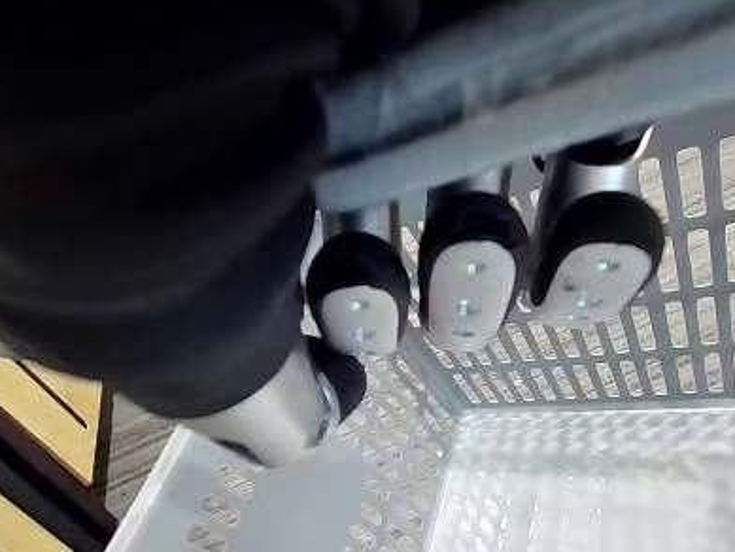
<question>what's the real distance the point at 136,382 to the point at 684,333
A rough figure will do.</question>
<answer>12 inches.</answer>
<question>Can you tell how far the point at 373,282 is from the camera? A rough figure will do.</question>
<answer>4 inches.</answer>
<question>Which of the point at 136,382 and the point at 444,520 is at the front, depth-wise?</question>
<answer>The point at 136,382.</answer>
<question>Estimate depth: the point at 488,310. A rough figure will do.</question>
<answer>4 inches.</answer>
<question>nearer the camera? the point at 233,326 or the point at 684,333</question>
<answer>The point at 233,326.</answer>
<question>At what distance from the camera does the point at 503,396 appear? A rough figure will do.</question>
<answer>15 inches.</answer>
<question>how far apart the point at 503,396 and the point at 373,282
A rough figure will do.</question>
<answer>12 inches.</answer>
